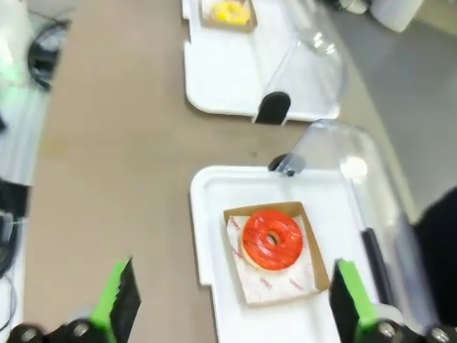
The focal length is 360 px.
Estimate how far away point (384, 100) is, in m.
2.182
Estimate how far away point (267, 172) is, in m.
0.564
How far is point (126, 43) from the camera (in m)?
0.689
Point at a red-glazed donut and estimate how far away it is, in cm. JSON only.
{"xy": [271, 235], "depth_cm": 51.1}
